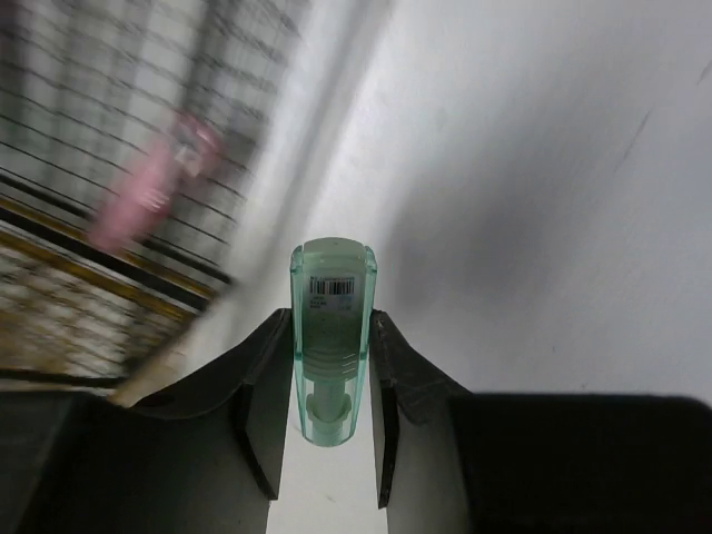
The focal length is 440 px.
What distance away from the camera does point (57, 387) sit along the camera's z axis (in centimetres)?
28.9

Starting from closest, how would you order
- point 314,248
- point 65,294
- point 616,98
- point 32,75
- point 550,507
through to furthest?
point 550,507
point 314,248
point 616,98
point 32,75
point 65,294

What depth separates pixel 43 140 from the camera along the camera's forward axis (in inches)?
10.10

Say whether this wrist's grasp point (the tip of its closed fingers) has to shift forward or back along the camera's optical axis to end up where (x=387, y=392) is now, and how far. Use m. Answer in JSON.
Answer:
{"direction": "back", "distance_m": 0.069}

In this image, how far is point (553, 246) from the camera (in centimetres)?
23.9

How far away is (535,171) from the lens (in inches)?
9.00

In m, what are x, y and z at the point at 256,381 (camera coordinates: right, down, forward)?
(-0.018, 0.022, 0.086)

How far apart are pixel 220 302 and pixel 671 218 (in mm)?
259

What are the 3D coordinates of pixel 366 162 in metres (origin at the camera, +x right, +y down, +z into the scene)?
(0.010, -0.059, 0.239)

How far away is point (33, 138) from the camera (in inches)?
10.09

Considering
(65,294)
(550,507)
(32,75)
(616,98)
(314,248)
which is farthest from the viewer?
(65,294)

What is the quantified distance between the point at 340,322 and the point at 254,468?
0.191 ft

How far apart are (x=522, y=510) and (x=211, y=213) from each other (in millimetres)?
253

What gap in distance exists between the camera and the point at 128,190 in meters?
0.21

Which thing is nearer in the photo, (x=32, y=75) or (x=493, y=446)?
(x=493, y=446)

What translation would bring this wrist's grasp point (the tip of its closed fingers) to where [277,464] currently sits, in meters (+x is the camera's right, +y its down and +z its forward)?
(-0.013, 0.034, -0.036)

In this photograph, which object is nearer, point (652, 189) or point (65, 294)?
point (652, 189)

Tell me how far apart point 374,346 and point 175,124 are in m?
0.16

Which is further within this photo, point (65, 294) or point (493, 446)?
point (65, 294)

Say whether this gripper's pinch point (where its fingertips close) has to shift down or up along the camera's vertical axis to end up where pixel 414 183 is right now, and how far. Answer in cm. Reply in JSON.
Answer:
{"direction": "up", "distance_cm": 6.5}

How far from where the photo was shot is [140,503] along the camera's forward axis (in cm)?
4.7

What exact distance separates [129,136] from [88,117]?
0.087ft

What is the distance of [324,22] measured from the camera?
220 mm

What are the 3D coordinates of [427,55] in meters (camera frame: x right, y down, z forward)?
(0.040, -0.109, 0.219)

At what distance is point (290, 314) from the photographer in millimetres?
138

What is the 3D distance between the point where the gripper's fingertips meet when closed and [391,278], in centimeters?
11.2
